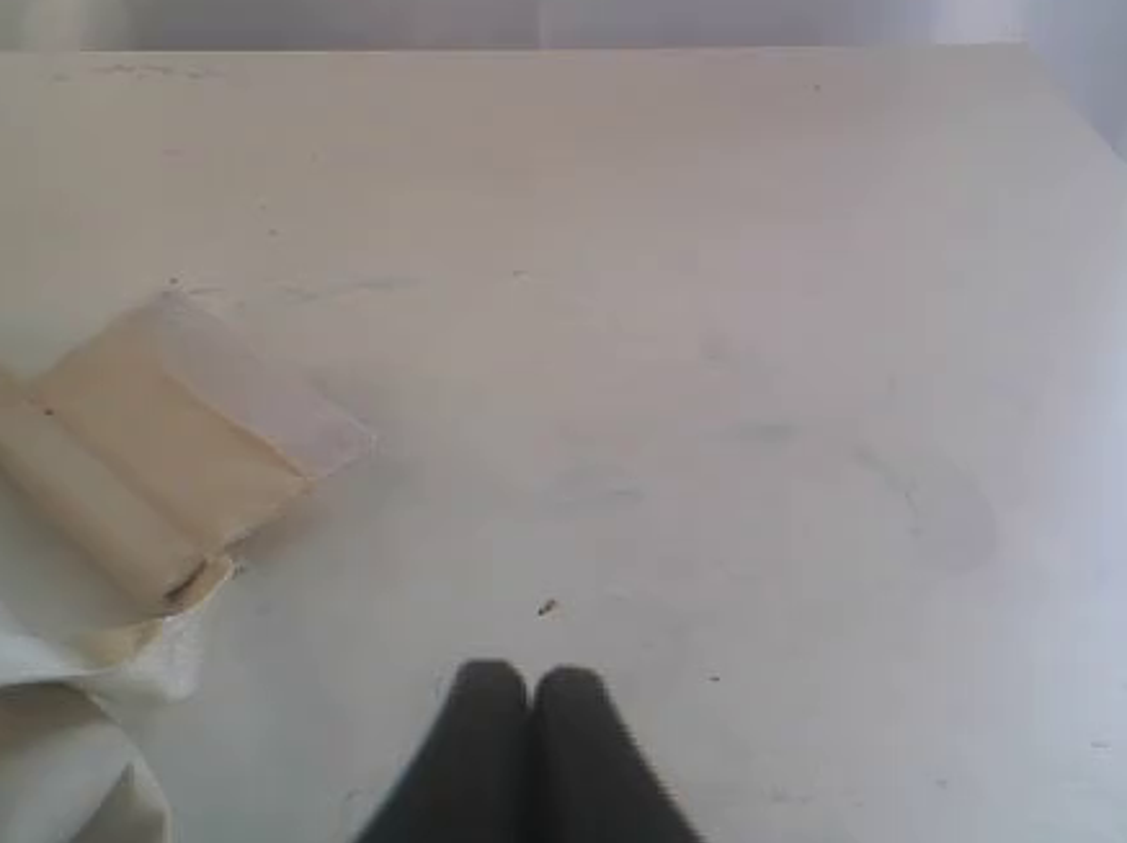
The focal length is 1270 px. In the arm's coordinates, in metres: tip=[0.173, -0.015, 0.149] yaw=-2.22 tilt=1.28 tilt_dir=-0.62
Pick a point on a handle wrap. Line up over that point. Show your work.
Handle wrap: pixel (158, 449)
Spot straight below the gripper: below the image
Offset right in the image ≈ -0.116 m
Offset up in the image ≈ 0.219 m
Image right, in the arm's axes = (cos(yaw), sin(yaw)) = (cos(-2.22), sin(-2.22)) = (-0.605, -0.797)
Image up, in the arm's axes = (-sin(yaw), cos(yaw)) = (0.797, -0.605)
Move = offset right × image right + offset up × image up = -0.116 × (-0.605, -0.797) + 0.219 × (0.797, -0.605) = (0.245, -0.040) m
Goal = tip + move = (0.173, -0.015) + (0.245, -0.040) = (0.418, -0.055) m
Distance to move = √(0.245² + (-0.040)²) = 0.248 m
Lined up already (within 0.02 m)? 0.248 ≥ 0.02, so no
